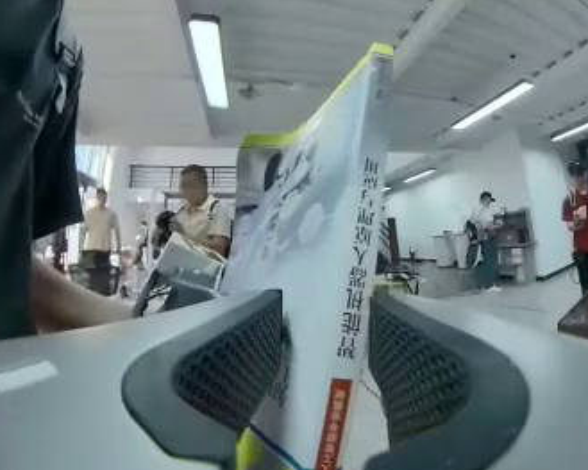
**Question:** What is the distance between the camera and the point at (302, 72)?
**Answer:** Depth: 2.38 m.

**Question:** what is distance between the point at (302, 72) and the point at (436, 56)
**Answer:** My estimate is 1.39 m.

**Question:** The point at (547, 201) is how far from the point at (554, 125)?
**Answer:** 1.43 m

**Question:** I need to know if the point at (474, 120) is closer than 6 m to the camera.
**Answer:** yes

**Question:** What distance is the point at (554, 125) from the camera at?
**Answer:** Looks like 3.27 m.

